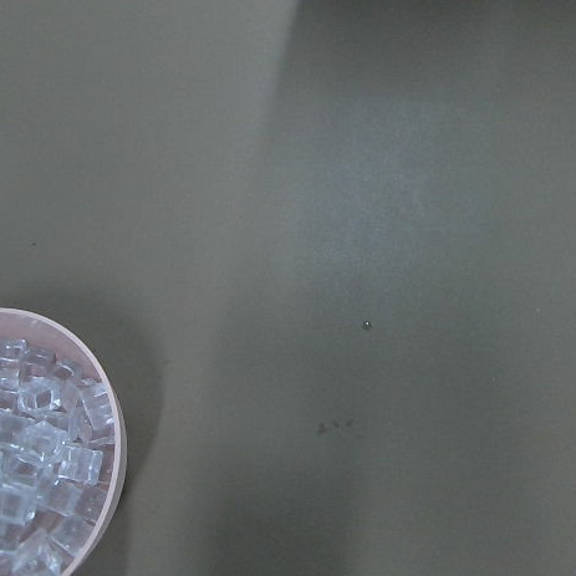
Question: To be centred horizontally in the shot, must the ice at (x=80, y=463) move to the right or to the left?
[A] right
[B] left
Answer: A

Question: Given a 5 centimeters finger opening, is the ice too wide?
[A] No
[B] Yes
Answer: A

